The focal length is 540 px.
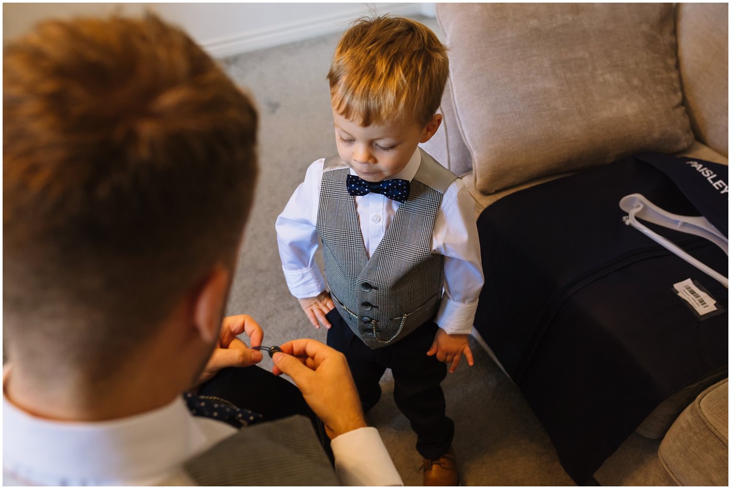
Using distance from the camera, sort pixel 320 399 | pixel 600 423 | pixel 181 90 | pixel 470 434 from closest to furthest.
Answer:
pixel 181 90 < pixel 320 399 < pixel 600 423 < pixel 470 434

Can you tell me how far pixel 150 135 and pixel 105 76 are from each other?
6 centimetres

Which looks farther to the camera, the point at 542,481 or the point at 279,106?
the point at 279,106

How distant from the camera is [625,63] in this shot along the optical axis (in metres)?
1.51

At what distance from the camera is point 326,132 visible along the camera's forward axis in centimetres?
243

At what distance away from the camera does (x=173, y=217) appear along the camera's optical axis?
428 millimetres

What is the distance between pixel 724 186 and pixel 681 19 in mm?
605

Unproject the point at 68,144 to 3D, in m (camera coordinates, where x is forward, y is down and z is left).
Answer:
(0.39, -0.07, 0.21)

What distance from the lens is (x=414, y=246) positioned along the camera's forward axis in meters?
1.00

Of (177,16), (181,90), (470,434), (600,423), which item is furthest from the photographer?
(177,16)

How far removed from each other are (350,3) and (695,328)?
8.63 feet

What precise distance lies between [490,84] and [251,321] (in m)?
0.88

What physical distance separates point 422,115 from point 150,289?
1.94ft

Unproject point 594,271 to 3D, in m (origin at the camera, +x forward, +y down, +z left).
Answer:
(1.28, 0.06, -0.54)

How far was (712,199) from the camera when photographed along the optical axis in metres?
1.31

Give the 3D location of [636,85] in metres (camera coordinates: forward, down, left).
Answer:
(1.51, -0.44, -0.75)

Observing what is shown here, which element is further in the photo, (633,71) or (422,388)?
(633,71)

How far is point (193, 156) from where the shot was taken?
0.43 m

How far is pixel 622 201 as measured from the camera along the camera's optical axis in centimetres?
139

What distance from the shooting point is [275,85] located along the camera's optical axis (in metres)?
2.74

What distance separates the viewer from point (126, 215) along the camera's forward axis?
403mm

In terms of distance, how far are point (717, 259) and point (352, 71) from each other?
997mm

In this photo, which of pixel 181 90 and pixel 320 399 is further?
pixel 320 399
